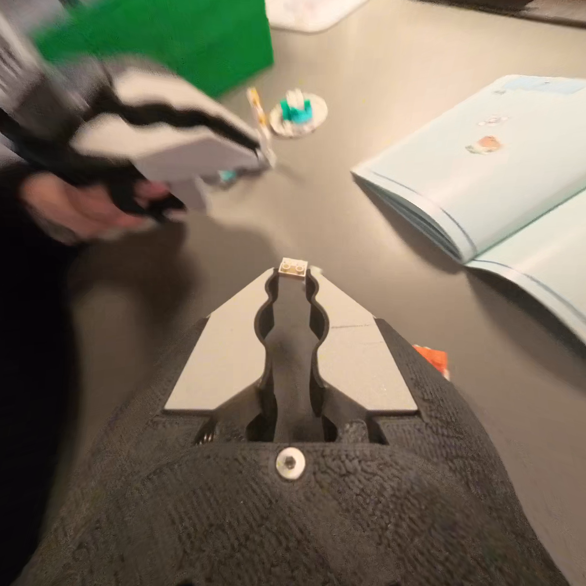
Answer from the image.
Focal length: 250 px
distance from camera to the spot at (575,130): 0.17m
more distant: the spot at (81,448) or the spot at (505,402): The spot at (81,448)
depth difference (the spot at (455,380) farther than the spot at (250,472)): 0.09m
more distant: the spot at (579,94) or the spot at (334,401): The spot at (579,94)
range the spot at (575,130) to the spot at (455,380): 0.19m
